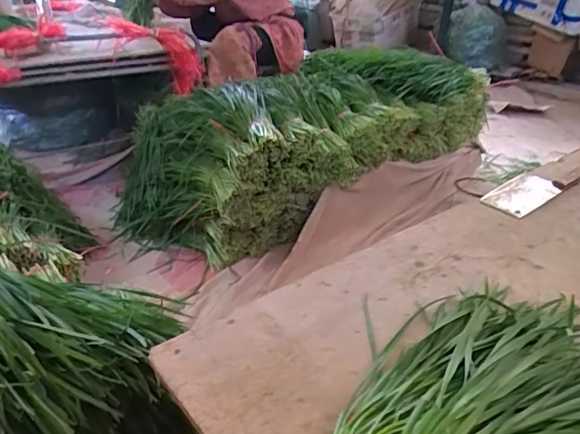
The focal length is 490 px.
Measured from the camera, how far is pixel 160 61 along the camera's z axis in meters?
1.76

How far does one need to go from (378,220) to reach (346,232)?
123mm

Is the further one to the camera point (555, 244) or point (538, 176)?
point (538, 176)

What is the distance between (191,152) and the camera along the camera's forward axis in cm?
139.2

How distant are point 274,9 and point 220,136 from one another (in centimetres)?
94.4

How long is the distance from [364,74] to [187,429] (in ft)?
3.86

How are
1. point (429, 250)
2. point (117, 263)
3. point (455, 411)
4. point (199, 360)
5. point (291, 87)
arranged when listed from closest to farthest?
point (455, 411), point (199, 360), point (429, 250), point (117, 263), point (291, 87)

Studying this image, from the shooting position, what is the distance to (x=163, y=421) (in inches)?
31.78

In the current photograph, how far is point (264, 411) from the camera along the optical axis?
51.7cm

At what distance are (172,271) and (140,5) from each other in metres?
1.22

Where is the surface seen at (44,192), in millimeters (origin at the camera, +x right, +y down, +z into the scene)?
(-674, -66, 1350)

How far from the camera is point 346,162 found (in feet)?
4.66

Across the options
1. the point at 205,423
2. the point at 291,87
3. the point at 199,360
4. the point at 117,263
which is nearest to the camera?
the point at 205,423

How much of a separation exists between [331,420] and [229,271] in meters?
0.85

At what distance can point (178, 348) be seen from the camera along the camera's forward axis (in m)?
0.59

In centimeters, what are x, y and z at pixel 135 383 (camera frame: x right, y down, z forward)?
(-23.6, 25.6, 75.4)

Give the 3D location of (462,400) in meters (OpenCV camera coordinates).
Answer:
(0.153, 0.163, 0.436)

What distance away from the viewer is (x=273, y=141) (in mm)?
1251

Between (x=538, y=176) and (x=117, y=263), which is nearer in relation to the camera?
(x=538, y=176)

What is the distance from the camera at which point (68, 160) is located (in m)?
1.84

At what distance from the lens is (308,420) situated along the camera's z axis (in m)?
0.51

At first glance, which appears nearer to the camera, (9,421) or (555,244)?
(9,421)

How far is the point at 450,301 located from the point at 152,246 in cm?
100.9
